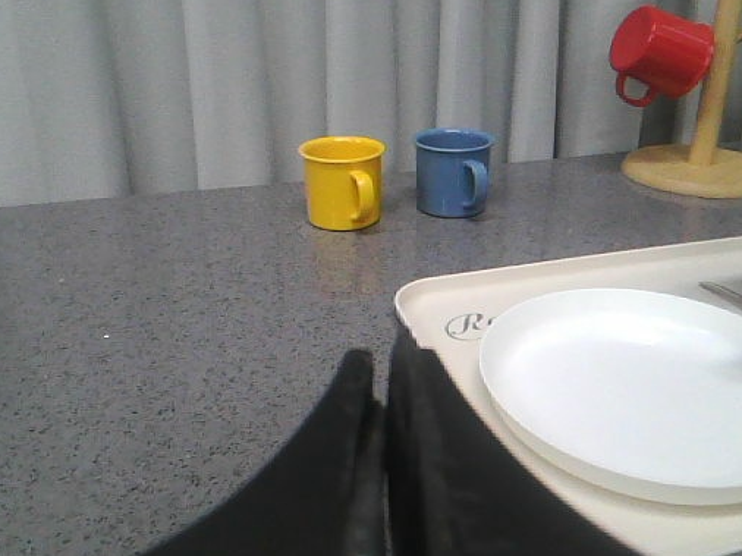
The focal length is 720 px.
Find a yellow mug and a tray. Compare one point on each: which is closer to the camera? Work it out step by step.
Yellow mug: pixel (342, 165), depth ≈ 61.8 cm
Tray: pixel (446, 311), depth ≈ 50.2 cm
Comparison: 50.2 < 61.8
Answer: tray
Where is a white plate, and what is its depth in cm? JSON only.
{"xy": [662, 396], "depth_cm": 40.2}
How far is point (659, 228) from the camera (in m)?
0.647
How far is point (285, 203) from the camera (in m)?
0.718
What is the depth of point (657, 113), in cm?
88.6
